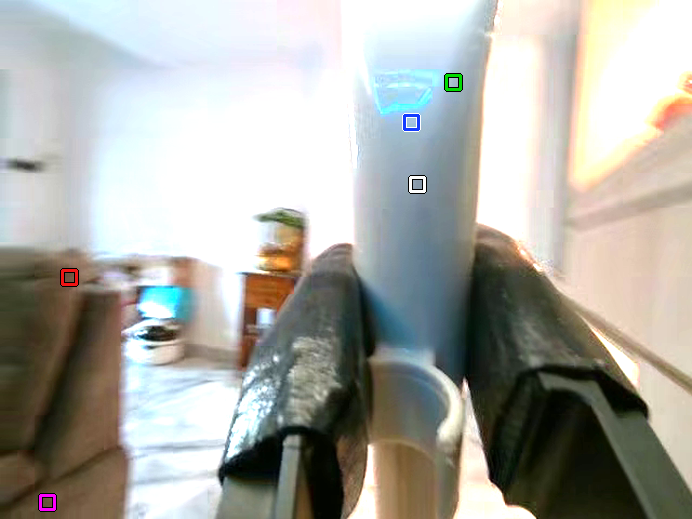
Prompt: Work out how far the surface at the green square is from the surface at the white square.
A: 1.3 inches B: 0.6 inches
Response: B

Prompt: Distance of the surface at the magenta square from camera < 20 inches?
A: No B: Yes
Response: A

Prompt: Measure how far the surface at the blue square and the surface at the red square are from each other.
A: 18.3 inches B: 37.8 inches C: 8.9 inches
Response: B

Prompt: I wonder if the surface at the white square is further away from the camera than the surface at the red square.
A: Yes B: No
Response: B

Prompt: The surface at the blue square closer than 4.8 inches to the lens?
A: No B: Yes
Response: B

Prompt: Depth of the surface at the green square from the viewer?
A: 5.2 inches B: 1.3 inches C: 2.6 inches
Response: C

